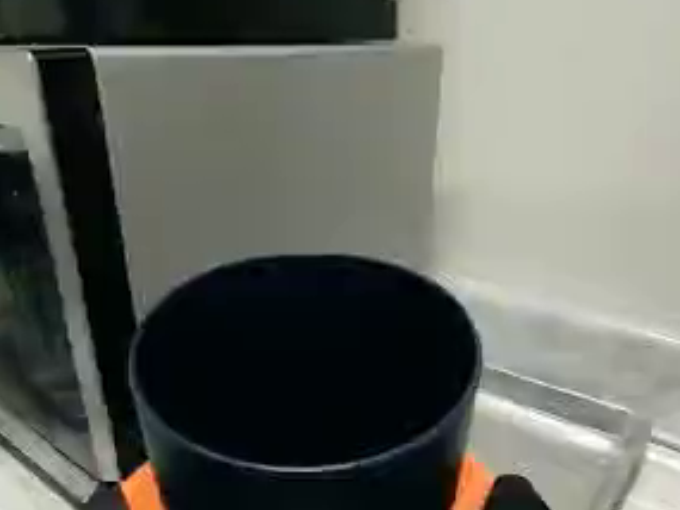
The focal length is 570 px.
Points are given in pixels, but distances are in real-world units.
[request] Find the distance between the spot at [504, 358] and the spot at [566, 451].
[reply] Roughly 5.1 in.
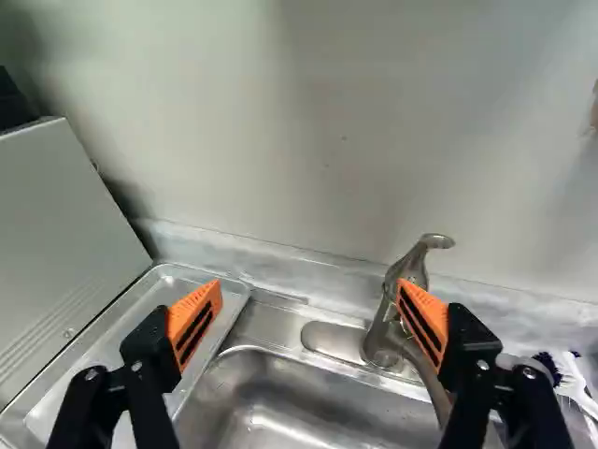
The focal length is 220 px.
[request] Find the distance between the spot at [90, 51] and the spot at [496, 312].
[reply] Roughly 27.4 in.
